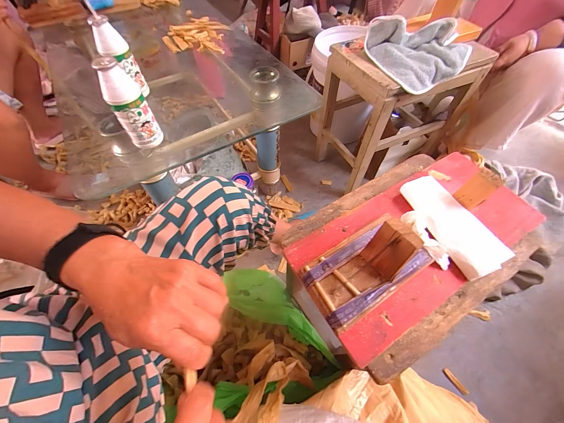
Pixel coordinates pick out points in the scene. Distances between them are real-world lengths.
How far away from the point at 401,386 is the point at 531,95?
755mm

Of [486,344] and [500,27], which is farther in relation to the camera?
[500,27]

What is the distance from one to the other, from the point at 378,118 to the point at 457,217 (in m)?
0.357

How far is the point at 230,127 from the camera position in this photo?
2.062ft

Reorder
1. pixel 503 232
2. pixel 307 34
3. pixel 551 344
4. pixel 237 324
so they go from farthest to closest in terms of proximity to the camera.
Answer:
pixel 307 34 > pixel 551 344 > pixel 237 324 > pixel 503 232

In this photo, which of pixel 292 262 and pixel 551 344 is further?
pixel 551 344

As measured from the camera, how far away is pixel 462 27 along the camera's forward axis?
62.5 centimetres

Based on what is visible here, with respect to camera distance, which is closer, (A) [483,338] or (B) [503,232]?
(B) [503,232]

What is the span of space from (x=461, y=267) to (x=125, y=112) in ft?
1.744

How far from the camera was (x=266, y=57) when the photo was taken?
0.611 metres

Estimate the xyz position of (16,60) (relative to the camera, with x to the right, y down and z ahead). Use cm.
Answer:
(-98.2, -55.8, 89.3)

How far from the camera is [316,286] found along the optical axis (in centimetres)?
29.8

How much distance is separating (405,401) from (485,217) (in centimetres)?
33.1

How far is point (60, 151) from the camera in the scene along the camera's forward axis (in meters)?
1.002

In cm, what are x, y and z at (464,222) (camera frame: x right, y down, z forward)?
(26.4, 1.5, 34.8)

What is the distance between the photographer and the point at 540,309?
0.711m

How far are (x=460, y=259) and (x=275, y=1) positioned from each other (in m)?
1.225

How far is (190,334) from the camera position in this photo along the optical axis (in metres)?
0.212

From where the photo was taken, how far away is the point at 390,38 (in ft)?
1.959

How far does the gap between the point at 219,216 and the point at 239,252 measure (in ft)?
0.498

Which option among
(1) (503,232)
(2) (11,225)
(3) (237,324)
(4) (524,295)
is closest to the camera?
(2) (11,225)

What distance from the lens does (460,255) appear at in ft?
1.057

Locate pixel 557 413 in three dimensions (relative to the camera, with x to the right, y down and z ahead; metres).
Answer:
(0.665, 0.488, 0.582)
